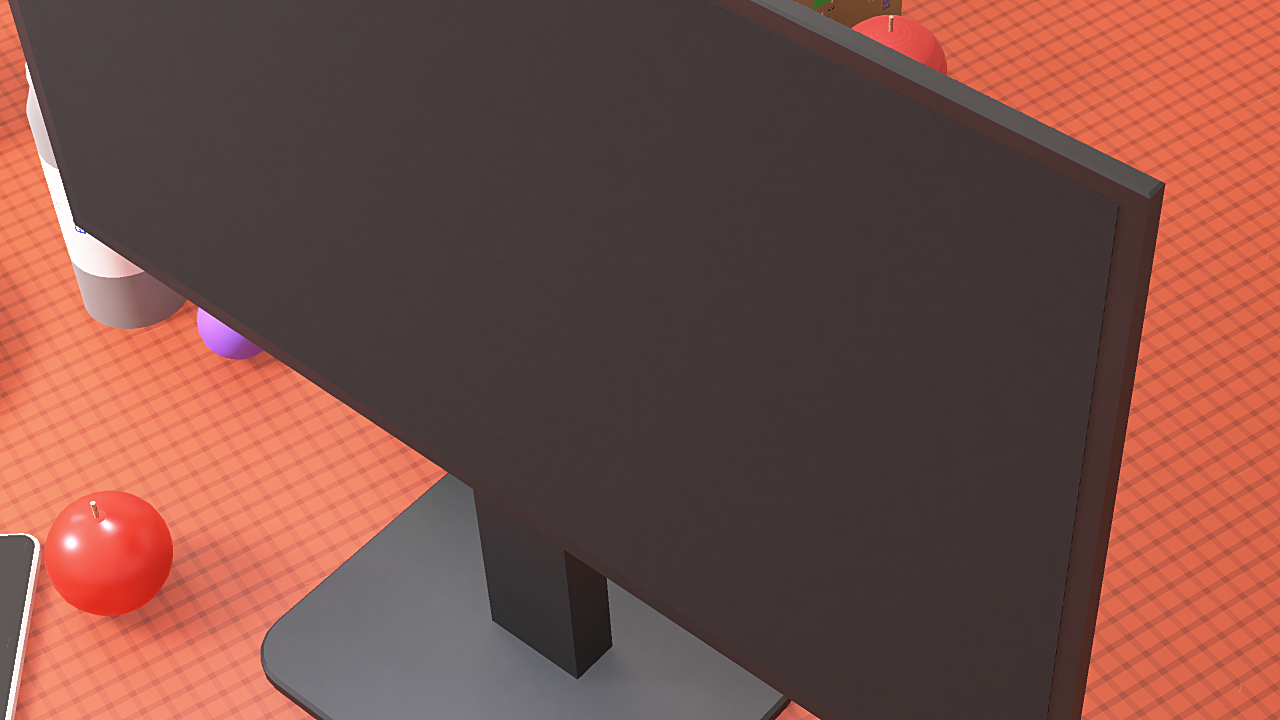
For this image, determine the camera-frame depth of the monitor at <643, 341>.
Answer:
89.8 cm
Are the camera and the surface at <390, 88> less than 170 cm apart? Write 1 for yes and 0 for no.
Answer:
1
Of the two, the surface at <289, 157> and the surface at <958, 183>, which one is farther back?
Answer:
the surface at <289, 157>
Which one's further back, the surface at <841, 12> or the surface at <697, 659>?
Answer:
the surface at <841, 12>
